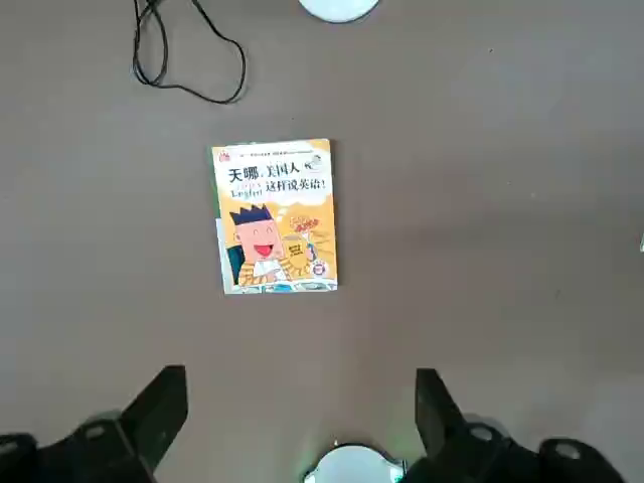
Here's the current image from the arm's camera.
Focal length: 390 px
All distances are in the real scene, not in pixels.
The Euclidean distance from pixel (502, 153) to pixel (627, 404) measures 20.5 inches.
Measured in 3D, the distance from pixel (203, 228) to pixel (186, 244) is 1.6 inches.
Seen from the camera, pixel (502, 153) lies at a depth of 23.4 inches.
